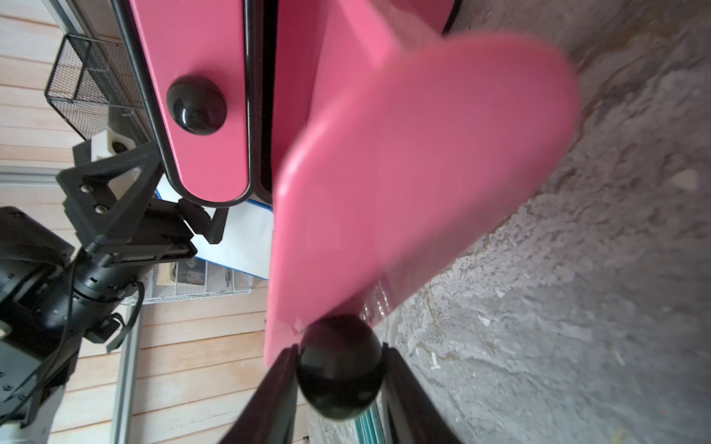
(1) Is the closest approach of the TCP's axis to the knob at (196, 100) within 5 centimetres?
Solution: No.
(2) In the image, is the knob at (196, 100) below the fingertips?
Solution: No.
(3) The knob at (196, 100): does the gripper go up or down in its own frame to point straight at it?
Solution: up
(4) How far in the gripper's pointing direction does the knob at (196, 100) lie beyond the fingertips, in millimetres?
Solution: 77
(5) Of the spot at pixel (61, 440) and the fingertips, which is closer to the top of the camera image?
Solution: The fingertips.
